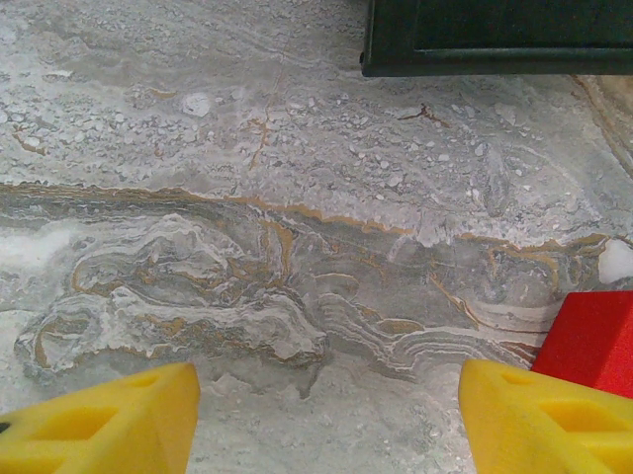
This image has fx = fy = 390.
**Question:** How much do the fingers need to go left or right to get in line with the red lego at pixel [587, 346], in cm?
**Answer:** I'd say 8.5 cm to the right.

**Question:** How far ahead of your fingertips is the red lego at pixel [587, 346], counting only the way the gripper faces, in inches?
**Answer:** Approx. 1.2 in.

